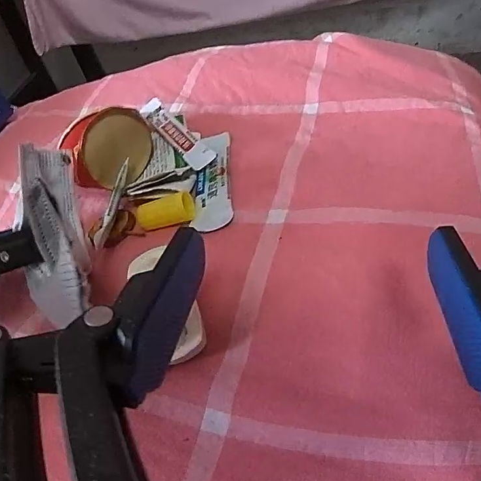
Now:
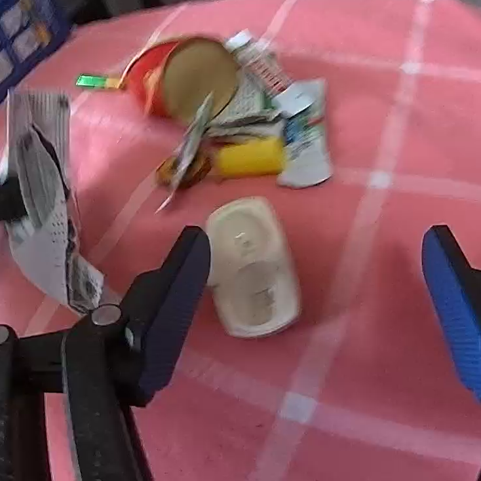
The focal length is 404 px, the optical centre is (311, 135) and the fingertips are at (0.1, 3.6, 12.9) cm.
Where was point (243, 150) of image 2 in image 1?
[157, 205]
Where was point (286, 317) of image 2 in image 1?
[193, 346]
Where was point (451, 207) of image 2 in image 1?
[346, 232]
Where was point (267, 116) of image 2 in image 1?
[178, 172]
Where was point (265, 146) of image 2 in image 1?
[176, 199]
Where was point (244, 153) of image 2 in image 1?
[158, 208]
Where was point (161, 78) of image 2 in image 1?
[81, 152]
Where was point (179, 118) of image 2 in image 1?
[103, 185]
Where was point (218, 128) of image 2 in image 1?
[137, 188]
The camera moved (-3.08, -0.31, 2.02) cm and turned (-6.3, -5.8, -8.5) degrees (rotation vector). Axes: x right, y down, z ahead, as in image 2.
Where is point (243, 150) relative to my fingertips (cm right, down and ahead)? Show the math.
Match in image 1: (157, 205)
Lens distortion: too large to triangulate
Estimated depth ≈ 18.4 cm
Right of the camera = (x − centre x) × depth ÷ focal length = (243 − 311) × 18.4 ÷ 404 = -3.1 cm
Down from the camera = (y − centre y) × depth ÷ focal length = (150 − 135) × 18.4 ÷ 404 = 0.7 cm
Offset = (right, down, depth) − fingertips = (-3.1, 0.7, 18.4) − (0.1, 3.6, 12.9) = (-3.2, -2.9, 5.5) cm
Is that point where the fingertips would close? no
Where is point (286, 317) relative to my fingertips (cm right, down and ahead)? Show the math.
Match in image 1: (193, 346)
Lens distortion: too large to triangulate
Estimated depth ≈ 11.9 cm
Right of the camera ≈ -0.8 cm
Down from the camera ≈ 5.8 cm
Offset = (right, down, depth) − fingertips = (-0.8, 5.8, 11.9) − (0.1, 3.6, 12.9) = (-0.9, 2.2, -1.0) cm
Is that point where the fingertips would close? no
